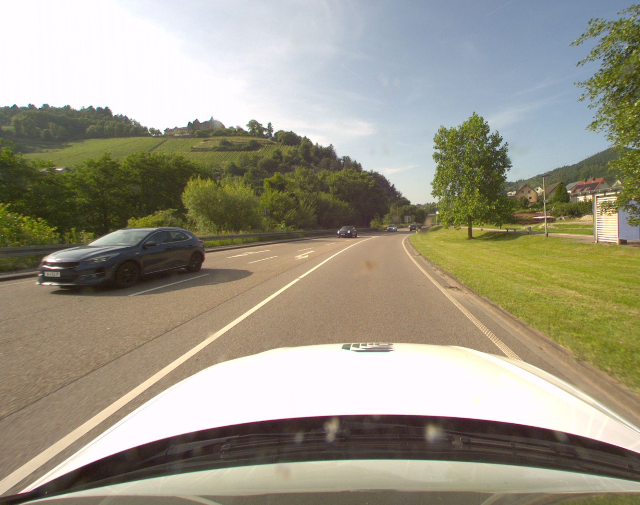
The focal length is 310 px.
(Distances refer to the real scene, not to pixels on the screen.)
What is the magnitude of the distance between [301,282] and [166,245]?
14.3ft

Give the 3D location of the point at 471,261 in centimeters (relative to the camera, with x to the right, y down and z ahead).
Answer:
(594, 35, 1169)

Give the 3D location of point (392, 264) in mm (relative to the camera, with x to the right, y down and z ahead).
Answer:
(2865, 444, 12109)

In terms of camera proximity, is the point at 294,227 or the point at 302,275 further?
the point at 294,227

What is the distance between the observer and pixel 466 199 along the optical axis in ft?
91.7

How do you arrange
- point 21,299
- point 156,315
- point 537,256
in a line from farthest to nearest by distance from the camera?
1. point 537,256
2. point 21,299
3. point 156,315

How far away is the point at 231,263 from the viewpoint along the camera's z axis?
13295 mm

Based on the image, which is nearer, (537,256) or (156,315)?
(156,315)

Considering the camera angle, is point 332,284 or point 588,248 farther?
point 588,248

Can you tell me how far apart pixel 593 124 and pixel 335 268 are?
27.3ft

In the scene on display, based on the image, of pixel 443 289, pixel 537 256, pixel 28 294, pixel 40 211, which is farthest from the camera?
pixel 40 211

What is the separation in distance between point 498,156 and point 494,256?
16987 millimetres

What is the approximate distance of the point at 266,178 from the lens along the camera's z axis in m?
47.5

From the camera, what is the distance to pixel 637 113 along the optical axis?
4.43 meters

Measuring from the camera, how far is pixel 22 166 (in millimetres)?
36321

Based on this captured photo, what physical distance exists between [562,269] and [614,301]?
15.5 ft

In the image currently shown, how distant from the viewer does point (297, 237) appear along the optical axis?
34.7 m

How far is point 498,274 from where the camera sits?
27.6 feet

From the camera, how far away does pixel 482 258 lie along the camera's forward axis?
1302 centimetres

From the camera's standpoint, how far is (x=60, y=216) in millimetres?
34841

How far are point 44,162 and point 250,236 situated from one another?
23936mm

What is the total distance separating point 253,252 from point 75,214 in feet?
122

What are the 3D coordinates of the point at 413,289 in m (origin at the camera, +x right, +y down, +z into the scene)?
(2.20, 0.86, 7.16)
